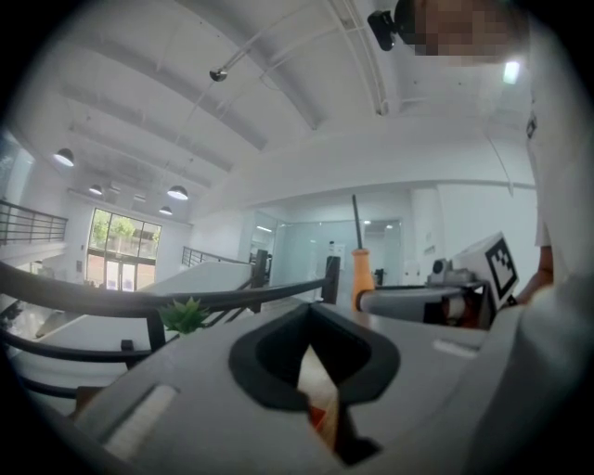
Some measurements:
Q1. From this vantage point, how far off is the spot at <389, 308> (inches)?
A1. 4.1 inches

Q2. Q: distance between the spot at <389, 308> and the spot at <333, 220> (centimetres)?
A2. 395.9 centimetres

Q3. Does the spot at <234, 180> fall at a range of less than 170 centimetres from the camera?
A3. Nope

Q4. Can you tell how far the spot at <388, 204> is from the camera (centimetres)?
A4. 323.8 centimetres

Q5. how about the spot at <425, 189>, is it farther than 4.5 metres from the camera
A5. Nope

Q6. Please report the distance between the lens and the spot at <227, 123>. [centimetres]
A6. 225.1 centimetres

